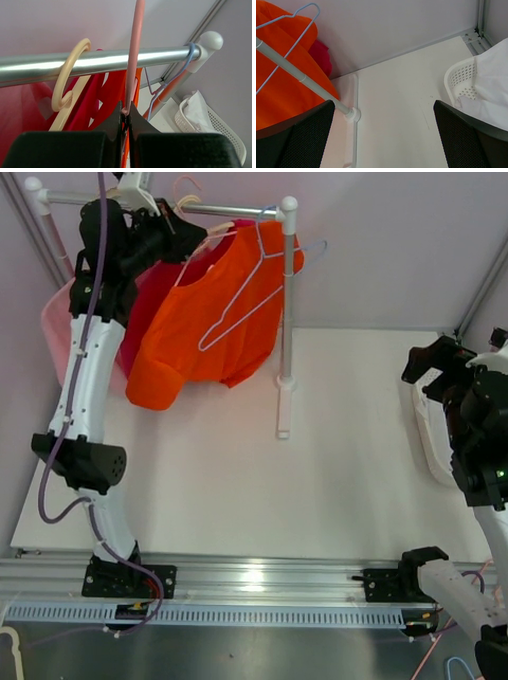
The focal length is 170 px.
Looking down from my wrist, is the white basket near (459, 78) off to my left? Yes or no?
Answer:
no
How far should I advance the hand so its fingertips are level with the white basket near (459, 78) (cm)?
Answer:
25.8
